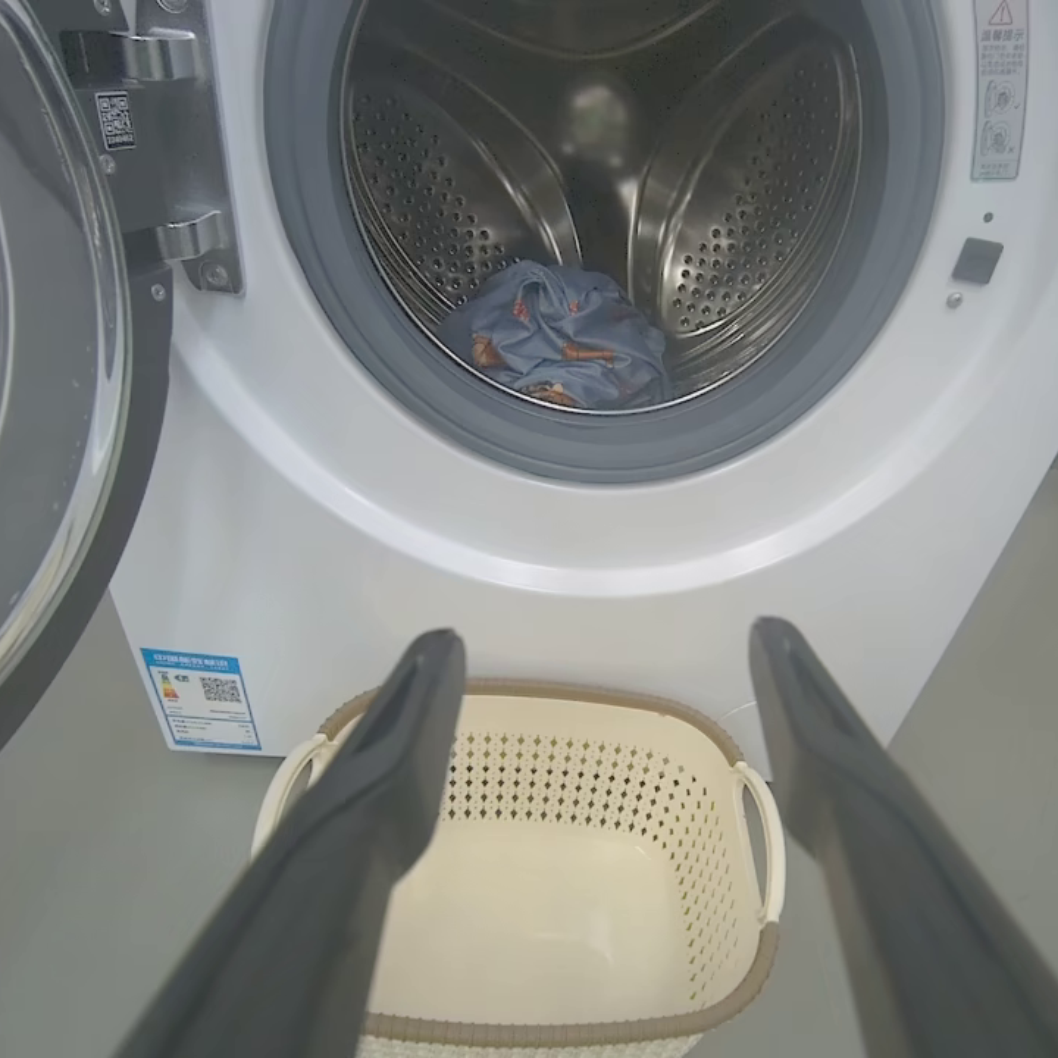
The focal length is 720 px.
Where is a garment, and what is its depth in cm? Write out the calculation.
Position in the image: (551, 332)
Edge pixels: (455, 312), (661, 357)
Apparent size = √((661 - 455)² + (357 - 312)²) = 211 px
Actual size ≈ 16.0 cm
Distance from the camera = focal length × actual size / apparent size = 720 × 16.0 / 211 = 54.6 cm
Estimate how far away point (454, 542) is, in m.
0.468
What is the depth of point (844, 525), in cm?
46.0
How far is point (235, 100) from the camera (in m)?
0.321
